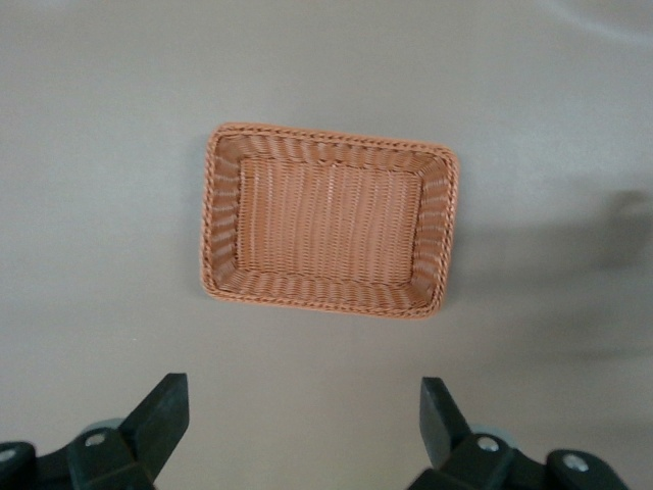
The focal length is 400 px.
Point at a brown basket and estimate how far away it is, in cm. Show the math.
Location: (334, 222)
Edges: (204, 207), (452, 235)
Apparent span = √((452 − 204)² + (235 − 207)²) = 250 px
Real span ≈ 34.3 cm
Distance from the camera = focal length × real span / apparent span = 400 × 34.3 / 250 = 54.9 cm
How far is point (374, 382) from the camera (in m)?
0.626
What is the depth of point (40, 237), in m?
0.598
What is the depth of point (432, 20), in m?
0.570
